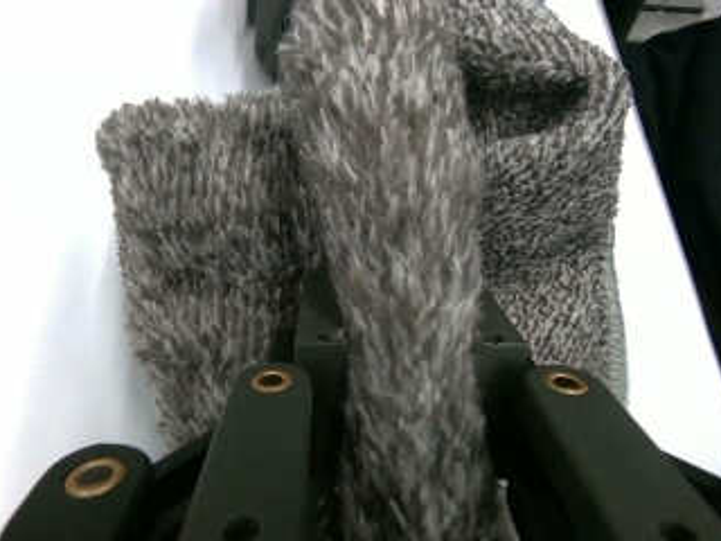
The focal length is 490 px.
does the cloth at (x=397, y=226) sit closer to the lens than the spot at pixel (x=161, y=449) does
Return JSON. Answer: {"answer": true}
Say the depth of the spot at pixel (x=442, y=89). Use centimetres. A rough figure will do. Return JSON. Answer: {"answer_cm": 8}
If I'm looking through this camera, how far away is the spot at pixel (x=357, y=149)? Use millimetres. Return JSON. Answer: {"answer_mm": 76}
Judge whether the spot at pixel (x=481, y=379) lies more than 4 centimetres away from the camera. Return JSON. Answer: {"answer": true}
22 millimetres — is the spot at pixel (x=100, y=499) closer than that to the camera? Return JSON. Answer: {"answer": false}
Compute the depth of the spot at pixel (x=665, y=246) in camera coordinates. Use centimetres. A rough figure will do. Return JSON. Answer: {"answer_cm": 17}
